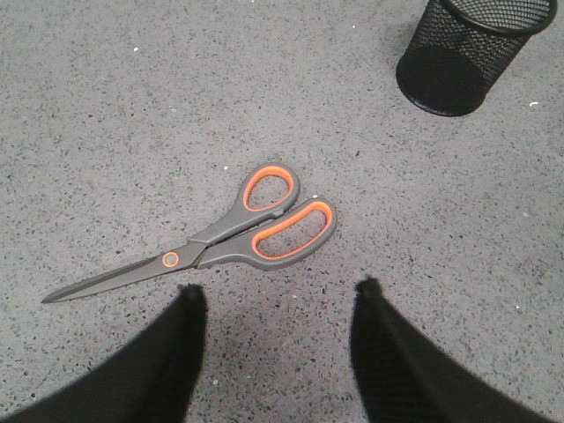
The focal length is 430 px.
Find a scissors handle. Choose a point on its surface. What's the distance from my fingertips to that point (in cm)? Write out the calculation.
Where the fingertips would meet: at (281, 317), depth ~ 11.6 cm
Scissors handle: at (240, 248), depth ~ 29.8 cm
Ahead = object depth - fingertip depth = 29.8 - 11.6 = 18.2 cm
Right of the fingertips ~ -2.9 cm
Down from the fingertips ~ 0.5 cm
Straight-line distance = sqrt(ahead**2 + right**2 + down**2) = sqrt(18.2**2 + (-2.9)**2 + 0.5**2) = 18.4 cm
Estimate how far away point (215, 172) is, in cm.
33.6
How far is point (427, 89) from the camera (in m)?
0.366
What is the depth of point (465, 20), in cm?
29.6
